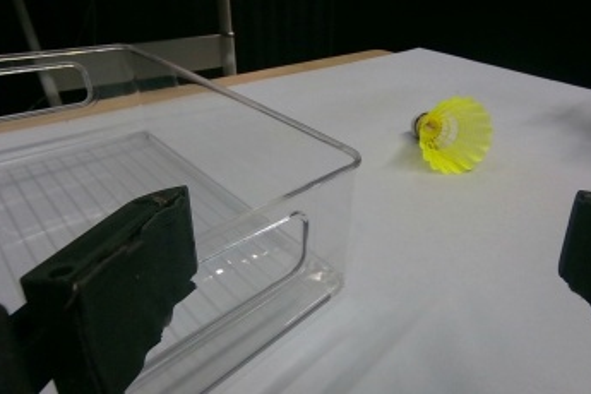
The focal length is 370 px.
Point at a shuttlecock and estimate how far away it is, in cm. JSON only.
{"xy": [453, 129], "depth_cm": 32.6}
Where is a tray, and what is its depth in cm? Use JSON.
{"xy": [139, 131], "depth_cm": 33.7}
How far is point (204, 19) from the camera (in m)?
1.308
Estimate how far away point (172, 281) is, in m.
0.078
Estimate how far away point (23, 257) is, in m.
0.202
